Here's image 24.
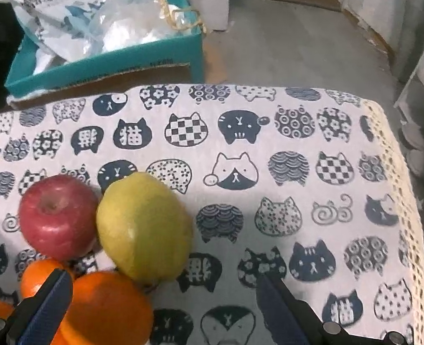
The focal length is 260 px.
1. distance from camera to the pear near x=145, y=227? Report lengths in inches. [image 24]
6.1 inches
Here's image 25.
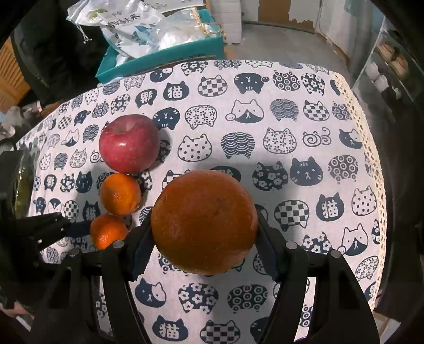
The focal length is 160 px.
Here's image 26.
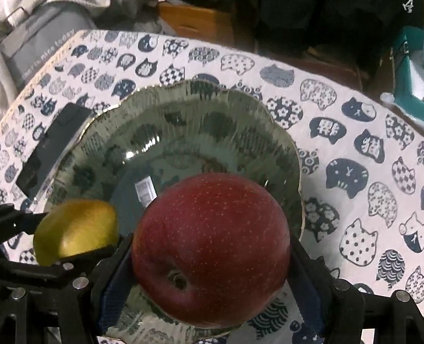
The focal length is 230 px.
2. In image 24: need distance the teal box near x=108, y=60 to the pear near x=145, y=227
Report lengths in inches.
12.6 inches
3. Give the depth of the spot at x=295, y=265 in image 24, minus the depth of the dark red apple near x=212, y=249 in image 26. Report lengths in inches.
5.1 inches
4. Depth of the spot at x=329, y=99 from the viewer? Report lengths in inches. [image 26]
8.9 inches
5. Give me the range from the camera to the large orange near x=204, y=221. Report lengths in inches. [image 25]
3.0 inches
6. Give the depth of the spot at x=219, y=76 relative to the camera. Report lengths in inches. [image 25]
8.0 inches
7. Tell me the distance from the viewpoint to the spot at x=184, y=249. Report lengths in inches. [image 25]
3.0 inches
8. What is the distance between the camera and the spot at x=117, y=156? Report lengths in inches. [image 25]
5.7 inches
